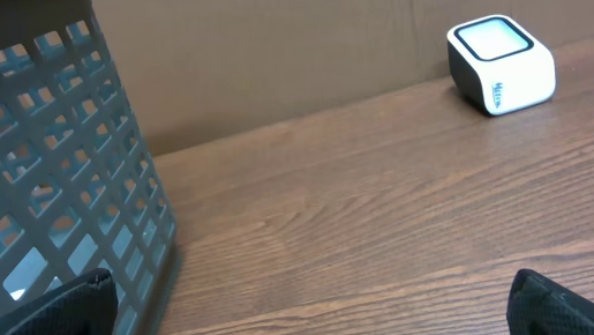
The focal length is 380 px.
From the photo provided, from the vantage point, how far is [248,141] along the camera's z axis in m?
0.602

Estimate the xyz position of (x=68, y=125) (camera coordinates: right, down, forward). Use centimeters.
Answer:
(-15.0, -2.8, 24.8)

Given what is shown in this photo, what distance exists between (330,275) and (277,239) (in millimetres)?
79

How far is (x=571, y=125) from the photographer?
397 mm

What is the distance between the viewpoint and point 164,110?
645mm

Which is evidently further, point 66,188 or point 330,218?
point 330,218

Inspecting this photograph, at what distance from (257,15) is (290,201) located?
30.5cm

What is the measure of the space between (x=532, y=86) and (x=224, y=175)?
41.0 centimetres

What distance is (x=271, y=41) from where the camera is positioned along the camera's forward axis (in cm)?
58.2

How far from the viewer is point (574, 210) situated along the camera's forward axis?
30.1 cm

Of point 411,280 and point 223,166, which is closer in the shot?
point 411,280

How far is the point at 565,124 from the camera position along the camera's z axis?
401mm

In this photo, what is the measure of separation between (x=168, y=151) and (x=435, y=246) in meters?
0.518

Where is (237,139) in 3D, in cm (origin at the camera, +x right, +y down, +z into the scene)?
(-9.9, -4.7, 62.4)

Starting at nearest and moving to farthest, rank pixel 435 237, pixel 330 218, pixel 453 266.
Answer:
pixel 453 266 → pixel 435 237 → pixel 330 218

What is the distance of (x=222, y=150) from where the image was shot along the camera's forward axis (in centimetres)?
60.1

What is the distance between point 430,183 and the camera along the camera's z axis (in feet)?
1.264
